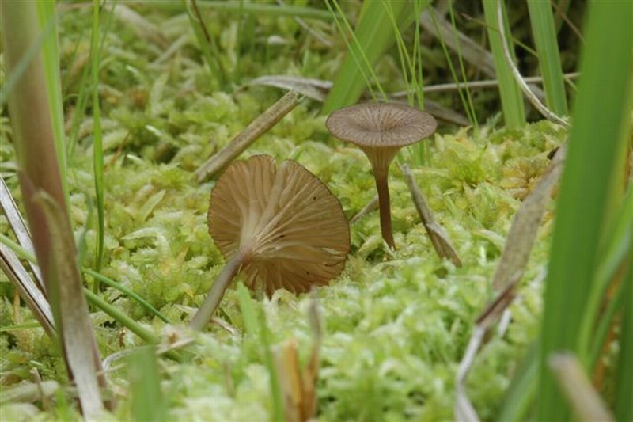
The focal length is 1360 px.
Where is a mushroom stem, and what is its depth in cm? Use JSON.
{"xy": [218, 290], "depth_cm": 27.6}
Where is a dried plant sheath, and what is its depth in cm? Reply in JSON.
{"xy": [507, 277], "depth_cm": 22.6}
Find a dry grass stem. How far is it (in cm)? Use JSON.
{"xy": [248, 135], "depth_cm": 33.1}
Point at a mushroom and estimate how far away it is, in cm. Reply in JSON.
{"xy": [274, 230], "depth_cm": 28.3}
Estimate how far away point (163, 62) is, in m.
0.412
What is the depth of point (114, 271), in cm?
30.9
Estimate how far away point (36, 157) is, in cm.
22.7
